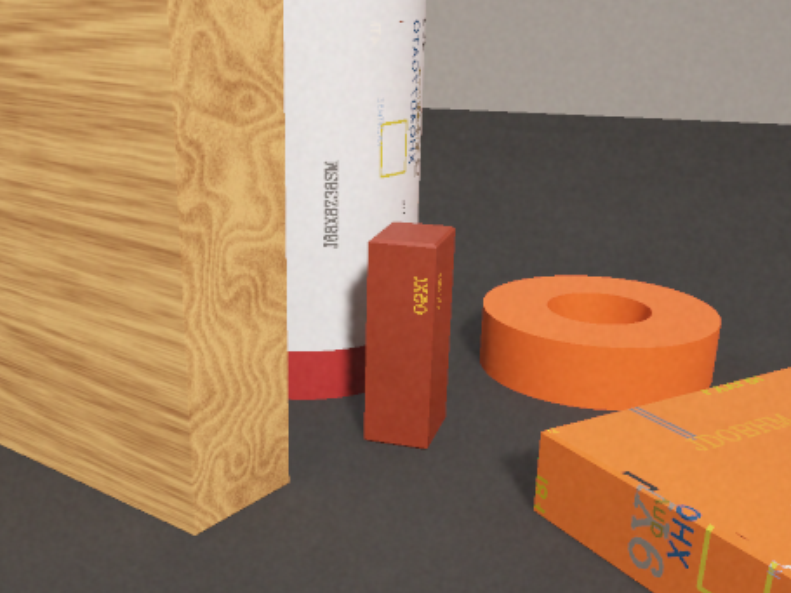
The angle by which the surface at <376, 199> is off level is 90°.
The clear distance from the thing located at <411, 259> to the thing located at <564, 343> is 3.1 centimeters.
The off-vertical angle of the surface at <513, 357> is 0°.
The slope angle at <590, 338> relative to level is 2°.
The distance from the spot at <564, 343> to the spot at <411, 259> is 6.4 centimeters.
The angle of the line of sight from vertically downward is 73°.
